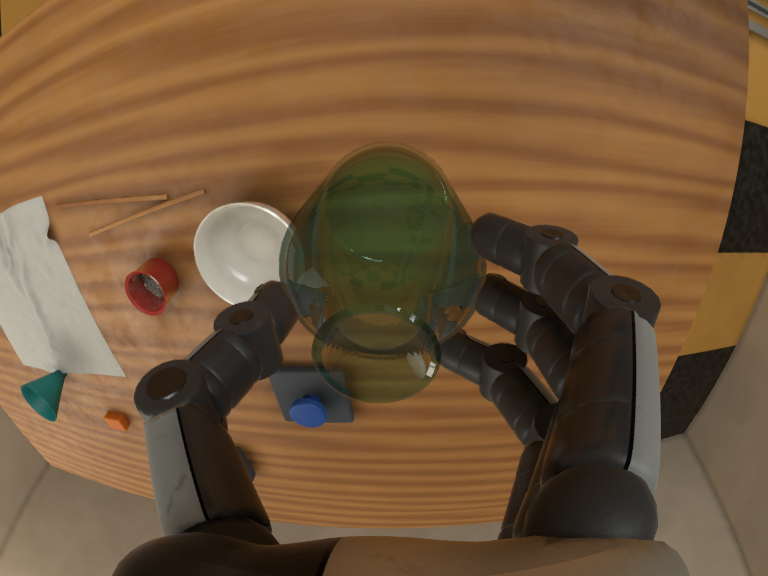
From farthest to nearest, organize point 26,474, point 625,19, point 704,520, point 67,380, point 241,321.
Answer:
point 26,474 > point 704,520 > point 67,380 > point 625,19 > point 241,321

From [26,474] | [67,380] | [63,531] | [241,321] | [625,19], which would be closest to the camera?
[241,321]

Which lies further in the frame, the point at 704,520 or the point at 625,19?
the point at 704,520

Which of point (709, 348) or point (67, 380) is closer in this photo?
point (67, 380)

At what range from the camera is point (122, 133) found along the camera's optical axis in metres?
0.379

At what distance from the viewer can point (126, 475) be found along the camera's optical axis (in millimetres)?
878

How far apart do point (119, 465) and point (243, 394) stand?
117.5 cm

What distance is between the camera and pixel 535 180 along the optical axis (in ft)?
1.327

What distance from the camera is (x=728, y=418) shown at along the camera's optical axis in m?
1.467

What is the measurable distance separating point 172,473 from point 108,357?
73.6 cm

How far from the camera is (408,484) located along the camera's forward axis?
0.751 m

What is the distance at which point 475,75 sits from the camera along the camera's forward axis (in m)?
0.347

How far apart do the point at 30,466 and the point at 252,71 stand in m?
3.329

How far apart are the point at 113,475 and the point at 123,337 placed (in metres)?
0.752

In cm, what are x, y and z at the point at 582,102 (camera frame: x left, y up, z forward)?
(-22.7, 21.2, 35.1)

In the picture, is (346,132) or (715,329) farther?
(715,329)

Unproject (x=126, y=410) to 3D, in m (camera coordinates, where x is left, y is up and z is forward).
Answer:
(0.585, -0.278, 0.681)

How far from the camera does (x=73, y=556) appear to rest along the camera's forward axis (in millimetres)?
1337

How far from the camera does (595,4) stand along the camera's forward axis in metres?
0.286

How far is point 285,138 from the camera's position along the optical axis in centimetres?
39.0

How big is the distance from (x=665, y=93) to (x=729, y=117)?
13.3cm

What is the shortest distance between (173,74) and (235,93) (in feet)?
0.293

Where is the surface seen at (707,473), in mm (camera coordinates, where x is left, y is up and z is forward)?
(-2081, -1193, 1559)
